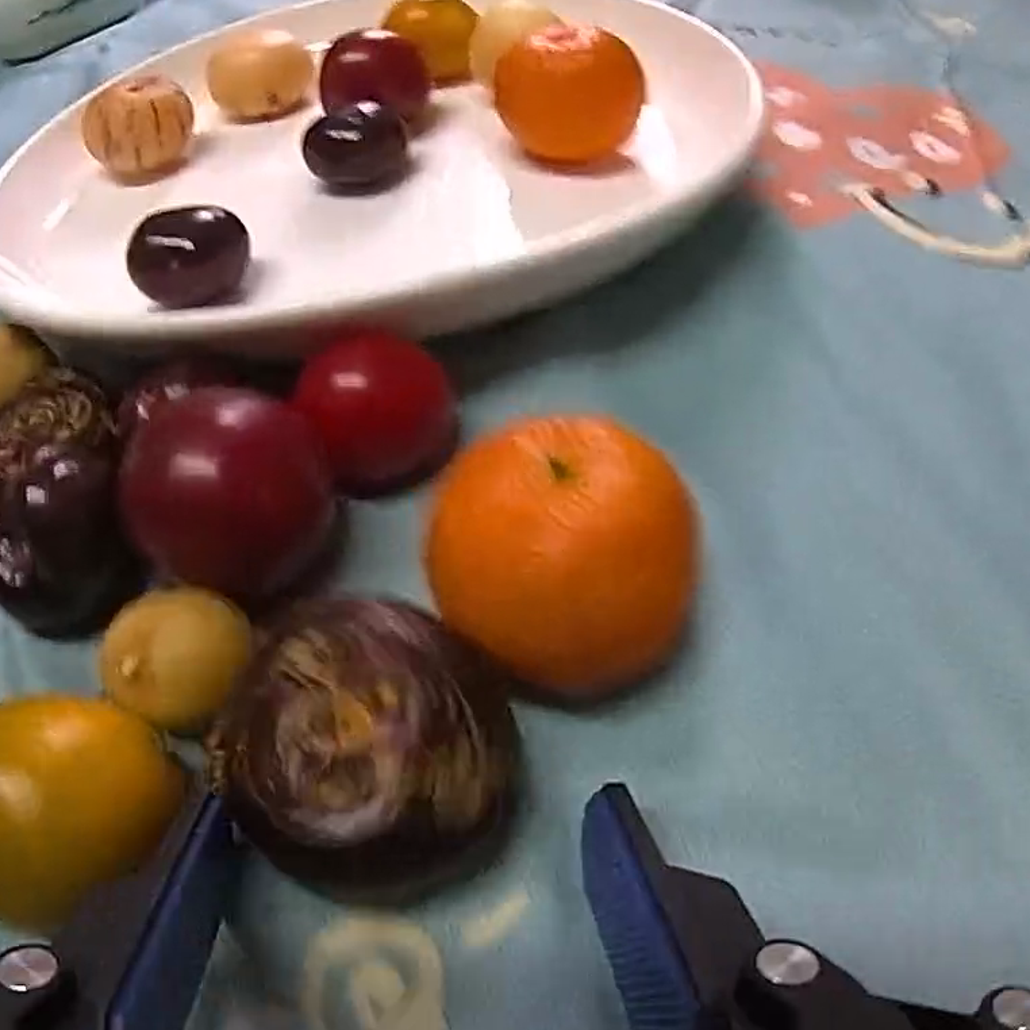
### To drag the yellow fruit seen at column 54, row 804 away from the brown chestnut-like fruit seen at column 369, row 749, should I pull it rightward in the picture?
No

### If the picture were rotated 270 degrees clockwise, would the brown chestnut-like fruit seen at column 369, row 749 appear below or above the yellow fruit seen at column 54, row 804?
Above

